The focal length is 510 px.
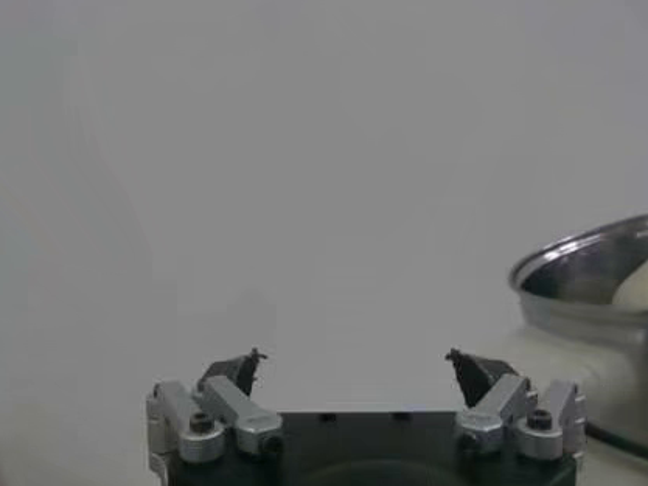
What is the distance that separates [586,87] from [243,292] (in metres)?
0.485

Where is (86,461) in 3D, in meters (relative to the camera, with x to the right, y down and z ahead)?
(-0.298, 0.274, 0.637)

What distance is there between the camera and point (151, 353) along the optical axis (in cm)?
62.7

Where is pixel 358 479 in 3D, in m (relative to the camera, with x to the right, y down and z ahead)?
(0.009, 0.064, 0.138)

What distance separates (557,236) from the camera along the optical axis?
0.636 m

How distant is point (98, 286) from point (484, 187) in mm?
481

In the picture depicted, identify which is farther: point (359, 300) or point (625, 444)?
point (359, 300)

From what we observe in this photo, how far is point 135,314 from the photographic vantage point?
0.620m

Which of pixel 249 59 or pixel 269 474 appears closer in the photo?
pixel 269 474

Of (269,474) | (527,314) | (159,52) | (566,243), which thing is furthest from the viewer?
(159,52)

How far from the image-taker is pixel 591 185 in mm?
629

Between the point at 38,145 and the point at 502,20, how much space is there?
561 millimetres

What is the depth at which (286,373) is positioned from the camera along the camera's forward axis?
0.639 m

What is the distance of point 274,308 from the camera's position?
2.062 ft

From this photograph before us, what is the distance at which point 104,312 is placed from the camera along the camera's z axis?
0.618 m

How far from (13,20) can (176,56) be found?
0.601ft

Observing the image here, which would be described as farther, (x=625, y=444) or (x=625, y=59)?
(x=625, y=59)

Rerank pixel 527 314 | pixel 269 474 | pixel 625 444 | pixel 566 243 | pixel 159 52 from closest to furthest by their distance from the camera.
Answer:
pixel 269 474 → pixel 625 444 → pixel 527 314 → pixel 566 243 → pixel 159 52

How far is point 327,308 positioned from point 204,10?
1.234 feet

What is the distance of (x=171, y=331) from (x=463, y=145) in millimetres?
421

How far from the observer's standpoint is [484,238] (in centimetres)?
63.2

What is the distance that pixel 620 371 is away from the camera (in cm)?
23.0

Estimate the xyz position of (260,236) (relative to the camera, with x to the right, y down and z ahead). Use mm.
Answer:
(-76, -7, 617)
